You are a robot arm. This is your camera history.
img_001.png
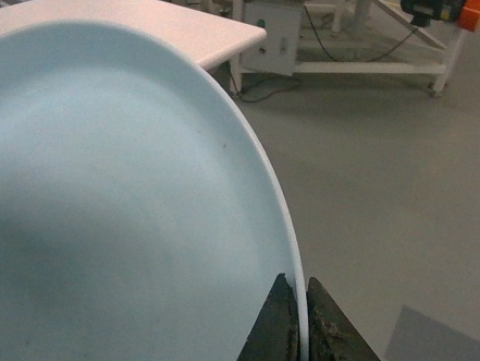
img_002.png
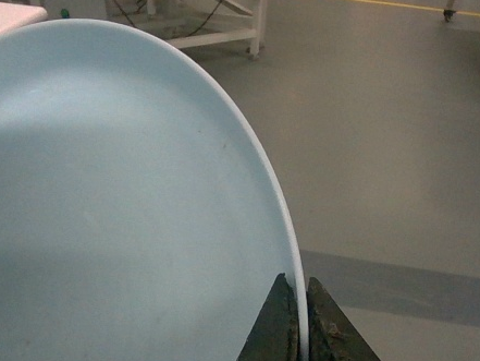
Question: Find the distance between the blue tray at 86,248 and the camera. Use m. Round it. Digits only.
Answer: 0.13

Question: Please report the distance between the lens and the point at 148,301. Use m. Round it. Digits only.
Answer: 0.12

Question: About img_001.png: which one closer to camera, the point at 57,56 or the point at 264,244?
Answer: point at 264,244

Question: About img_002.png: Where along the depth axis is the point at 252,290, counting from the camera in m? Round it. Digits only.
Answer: 0.10

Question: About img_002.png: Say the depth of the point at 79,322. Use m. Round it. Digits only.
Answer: 0.13

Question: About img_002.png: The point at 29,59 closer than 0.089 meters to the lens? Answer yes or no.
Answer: no

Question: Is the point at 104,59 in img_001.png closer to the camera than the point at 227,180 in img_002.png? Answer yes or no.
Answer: no

